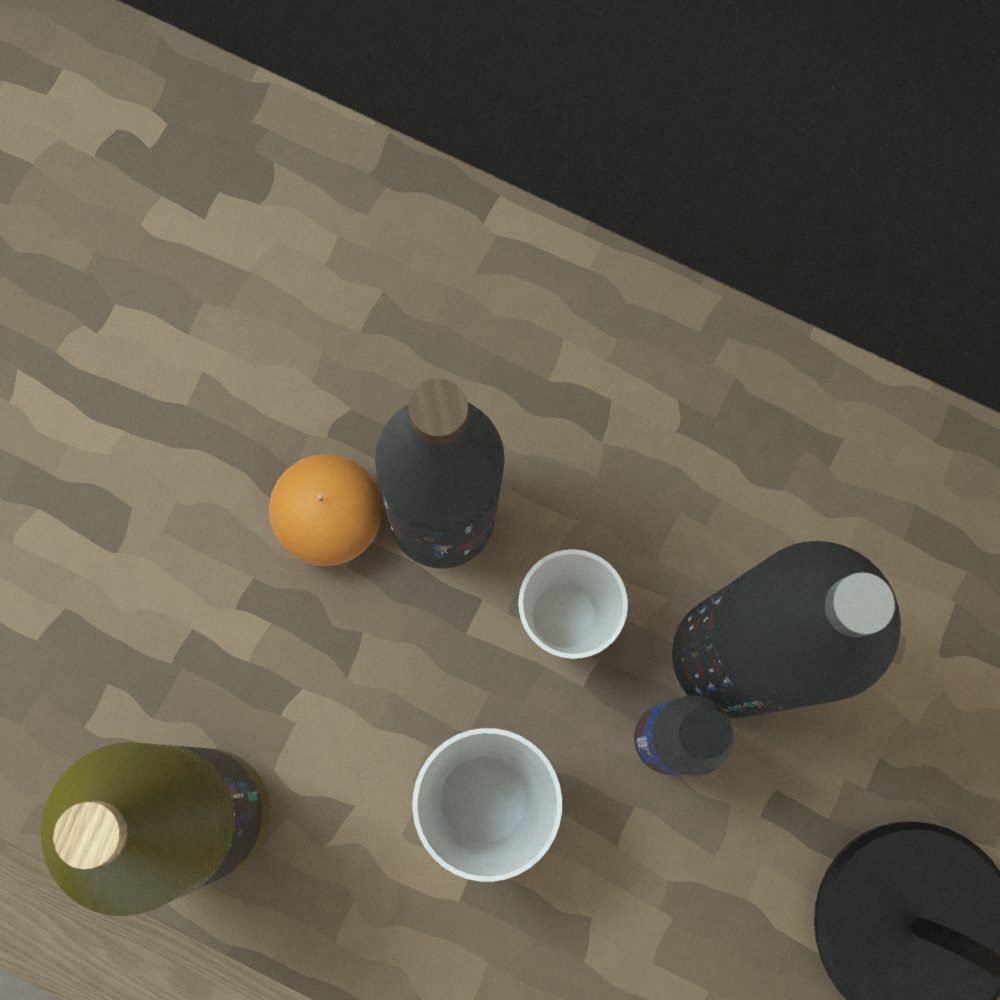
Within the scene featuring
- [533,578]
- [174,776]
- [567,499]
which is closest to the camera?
[174,776]

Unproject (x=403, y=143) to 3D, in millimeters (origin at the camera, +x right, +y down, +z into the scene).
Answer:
(-74, -272, 1031)

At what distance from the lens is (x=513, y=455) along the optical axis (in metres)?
0.986

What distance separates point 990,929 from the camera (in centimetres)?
91.5

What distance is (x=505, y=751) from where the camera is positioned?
893mm

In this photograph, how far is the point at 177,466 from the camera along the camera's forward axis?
0.975 m

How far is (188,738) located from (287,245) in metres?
0.368

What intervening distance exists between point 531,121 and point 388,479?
70.1 cm

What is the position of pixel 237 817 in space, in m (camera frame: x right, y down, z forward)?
(-0.153, 0.185, 0.788)

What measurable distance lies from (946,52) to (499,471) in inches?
19.01

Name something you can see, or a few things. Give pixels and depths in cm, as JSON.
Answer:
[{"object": "cup", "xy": [573, 603], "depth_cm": 96.2}]

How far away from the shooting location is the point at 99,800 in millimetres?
646

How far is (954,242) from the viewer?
3.967ft

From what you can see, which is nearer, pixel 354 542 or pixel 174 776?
pixel 174 776

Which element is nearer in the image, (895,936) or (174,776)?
(174,776)

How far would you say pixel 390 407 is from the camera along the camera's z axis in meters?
0.990

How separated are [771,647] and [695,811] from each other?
0.870 ft

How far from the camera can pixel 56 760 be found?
3.058 feet
